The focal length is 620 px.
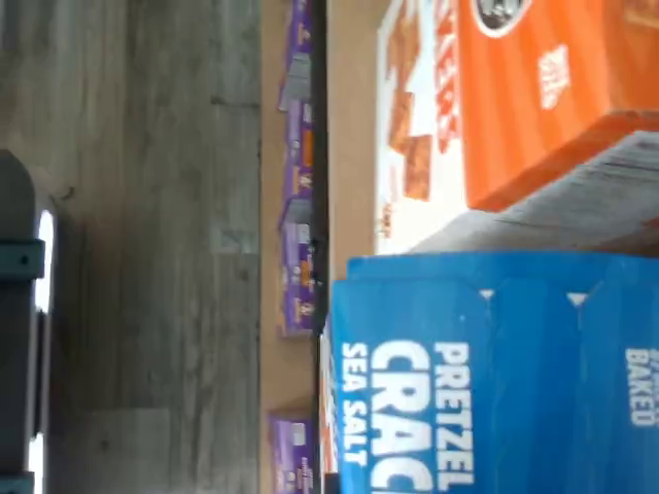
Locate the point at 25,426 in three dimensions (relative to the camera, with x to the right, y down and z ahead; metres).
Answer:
(-0.324, 0.174, 0.647)

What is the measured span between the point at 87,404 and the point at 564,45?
96.3 cm

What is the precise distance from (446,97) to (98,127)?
936 mm

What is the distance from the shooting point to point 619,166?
160 millimetres

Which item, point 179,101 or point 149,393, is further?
point 179,101

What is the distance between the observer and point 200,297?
1017mm

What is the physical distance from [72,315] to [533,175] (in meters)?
0.941

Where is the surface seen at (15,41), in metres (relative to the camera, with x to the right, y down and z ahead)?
(-0.538, -0.361, 1.042)

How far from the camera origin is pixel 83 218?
100.8 cm

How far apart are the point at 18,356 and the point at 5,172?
0.656 ft

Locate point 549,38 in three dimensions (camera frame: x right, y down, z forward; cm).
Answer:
(5.3, -5.5, 15.6)

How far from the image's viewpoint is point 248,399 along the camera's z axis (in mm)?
999

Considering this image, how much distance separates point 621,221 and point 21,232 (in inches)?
24.92

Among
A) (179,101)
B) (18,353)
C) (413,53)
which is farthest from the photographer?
(179,101)

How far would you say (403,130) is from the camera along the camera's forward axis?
11.14 inches

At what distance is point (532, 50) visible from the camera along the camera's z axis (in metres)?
0.164

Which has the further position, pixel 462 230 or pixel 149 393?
pixel 149 393

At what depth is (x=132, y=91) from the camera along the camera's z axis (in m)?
1.060

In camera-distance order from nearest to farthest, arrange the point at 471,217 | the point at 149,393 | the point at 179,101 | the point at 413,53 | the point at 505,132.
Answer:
the point at 505,132 < the point at 471,217 < the point at 413,53 < the point at 149,393 < the point at 179,101

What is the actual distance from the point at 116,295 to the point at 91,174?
8.09 inches

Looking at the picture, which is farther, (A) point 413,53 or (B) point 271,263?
(B) point 271,263

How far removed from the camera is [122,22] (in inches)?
42.51

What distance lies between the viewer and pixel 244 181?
1.066 metres
